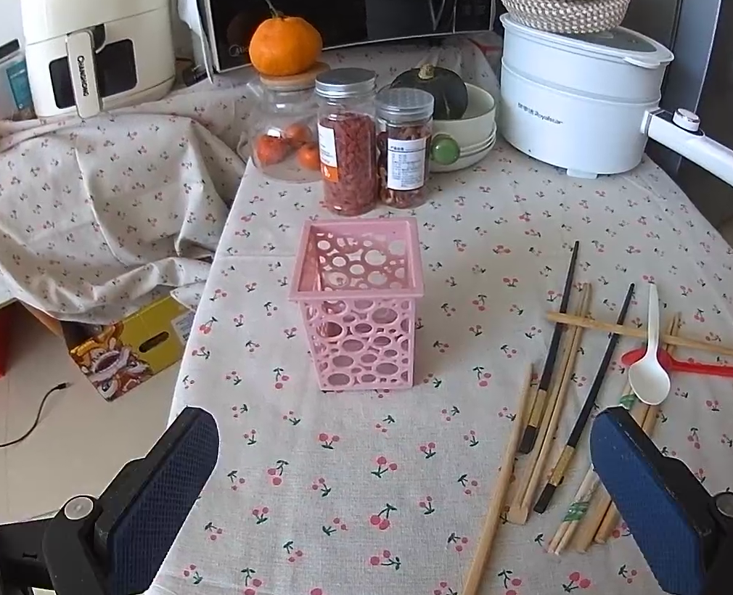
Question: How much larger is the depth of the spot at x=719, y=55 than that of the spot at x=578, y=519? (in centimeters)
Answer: 21.7 cm

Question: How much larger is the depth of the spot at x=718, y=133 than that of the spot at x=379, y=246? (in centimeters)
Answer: 28.1 cm

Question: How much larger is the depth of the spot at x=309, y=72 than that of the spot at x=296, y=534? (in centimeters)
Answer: 21.8 cm

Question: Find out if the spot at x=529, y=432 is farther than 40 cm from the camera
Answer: No

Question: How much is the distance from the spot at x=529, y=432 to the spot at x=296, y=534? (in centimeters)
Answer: 16.7 cm

